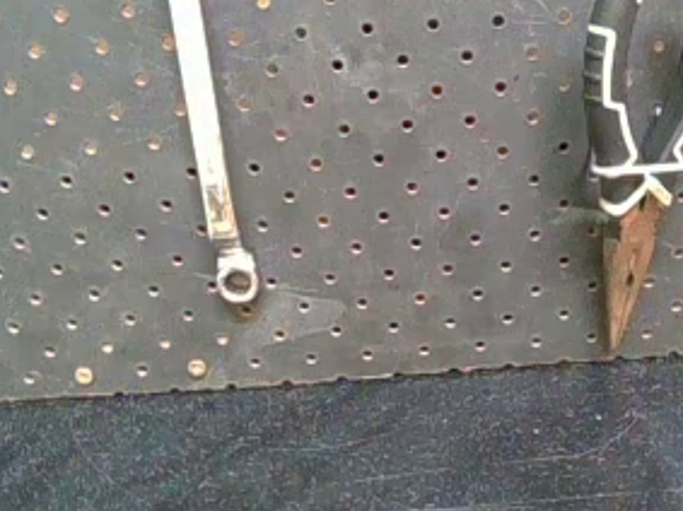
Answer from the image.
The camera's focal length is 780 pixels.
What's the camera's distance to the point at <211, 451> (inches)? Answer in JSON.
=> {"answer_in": 13.6}
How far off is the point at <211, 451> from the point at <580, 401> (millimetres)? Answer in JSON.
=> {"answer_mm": 164}
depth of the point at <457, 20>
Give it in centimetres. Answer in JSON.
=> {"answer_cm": 30.9}
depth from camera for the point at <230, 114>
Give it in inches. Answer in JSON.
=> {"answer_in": 13.1}
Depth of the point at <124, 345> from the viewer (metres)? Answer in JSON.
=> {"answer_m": 0.376}
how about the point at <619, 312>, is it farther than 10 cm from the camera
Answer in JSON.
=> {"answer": true}
